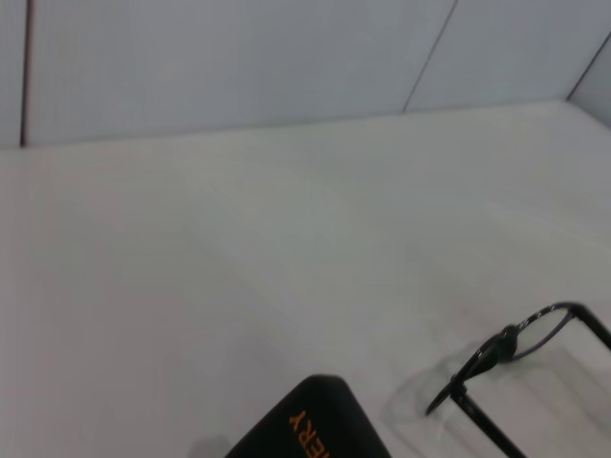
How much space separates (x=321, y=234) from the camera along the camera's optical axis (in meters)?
0.438

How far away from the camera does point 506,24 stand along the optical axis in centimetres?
64.0

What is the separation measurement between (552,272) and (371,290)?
0.183 meters

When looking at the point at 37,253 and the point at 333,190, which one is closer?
the point at 37,253

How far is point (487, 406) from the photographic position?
353mm

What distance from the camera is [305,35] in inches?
19.51

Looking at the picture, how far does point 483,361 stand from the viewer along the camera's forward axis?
1.237ft

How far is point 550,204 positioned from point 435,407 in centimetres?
33.2

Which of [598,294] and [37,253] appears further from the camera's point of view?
[598,294]

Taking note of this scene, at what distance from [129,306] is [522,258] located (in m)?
0.329

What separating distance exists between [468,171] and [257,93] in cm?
23.1

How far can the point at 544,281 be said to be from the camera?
0.479 meters

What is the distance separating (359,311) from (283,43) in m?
0.239

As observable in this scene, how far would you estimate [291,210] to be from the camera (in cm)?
45.0

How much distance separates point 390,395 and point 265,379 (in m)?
0.075

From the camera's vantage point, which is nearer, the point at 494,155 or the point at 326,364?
the point at 326,364

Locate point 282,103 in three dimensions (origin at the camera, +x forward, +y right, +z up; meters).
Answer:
(0.535, -0.016, 0.118)

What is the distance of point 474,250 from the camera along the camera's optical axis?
483 mm

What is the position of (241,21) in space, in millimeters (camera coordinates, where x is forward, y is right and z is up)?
(447, -44, 161)

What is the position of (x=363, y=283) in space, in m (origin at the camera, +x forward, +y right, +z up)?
(0.408, 0.045, -0.037)

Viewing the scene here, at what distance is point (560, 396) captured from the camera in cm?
38.1
